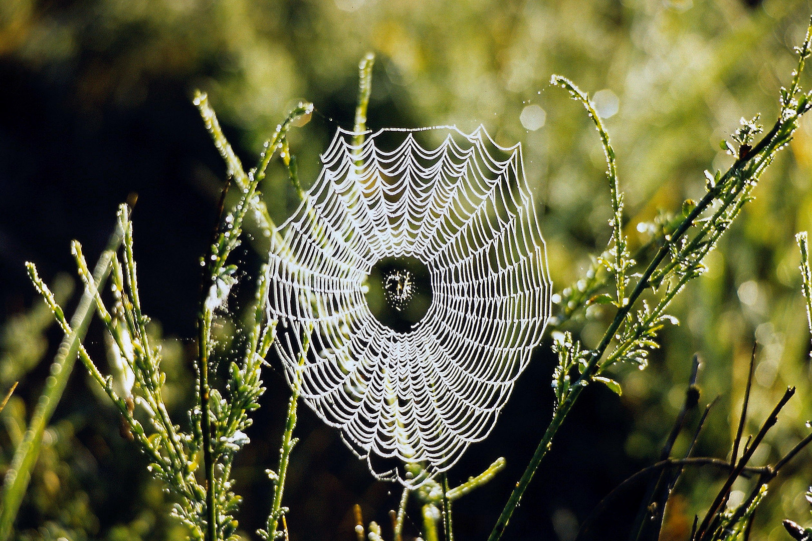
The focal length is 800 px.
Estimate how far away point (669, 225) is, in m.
0.306
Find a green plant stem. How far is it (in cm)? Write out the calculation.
Pixel: (363, 96)
Opposite edges: (357, 145), (368, 53)
Apparent size = sqrt((368 - 357)**2 + (145 - 53)**2) = 93 px
Actual size ~ 4.1 cm
Depth = focal length * actual size / apparent size = 800 * 4.1 / 93 = 35.3 cm
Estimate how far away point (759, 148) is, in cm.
29.7
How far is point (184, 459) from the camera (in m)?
0.320
